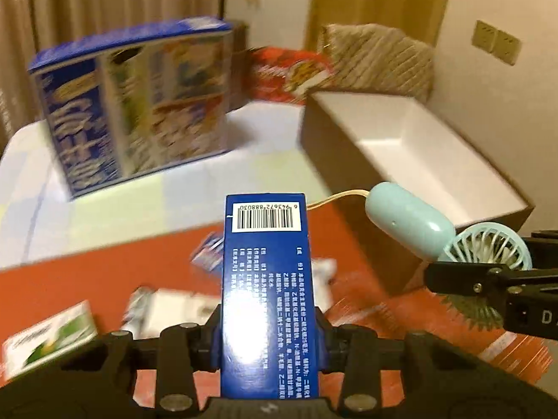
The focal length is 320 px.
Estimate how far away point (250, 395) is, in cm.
10.0
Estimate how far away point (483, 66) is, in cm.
68.7
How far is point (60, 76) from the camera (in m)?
0.29
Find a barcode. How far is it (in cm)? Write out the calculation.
Position in the image: (252, 216)
Edge pixels: (232, 217), (300, 216)
Apparent size = √((300 − 232)² + (217 − 216)²) = 68 px
Actual size ≈ 2.9 cm
Distance from the camera = focal length × actual size ÷ apparent size = 320 × 2.9 ÷ 68 = 13.6 cm
